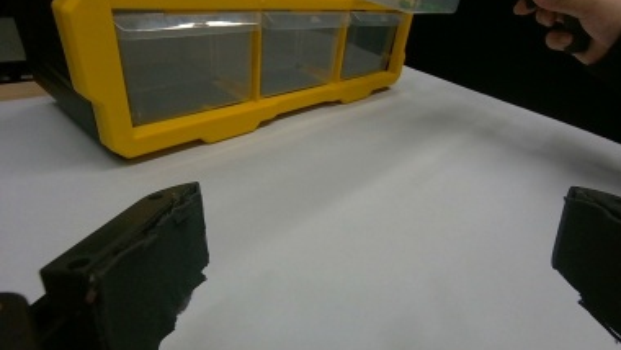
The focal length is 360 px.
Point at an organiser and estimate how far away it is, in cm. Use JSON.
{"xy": [82, 71], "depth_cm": 21.6}
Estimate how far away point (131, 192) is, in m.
0.244
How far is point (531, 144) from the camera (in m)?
0.439
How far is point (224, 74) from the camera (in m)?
0.308
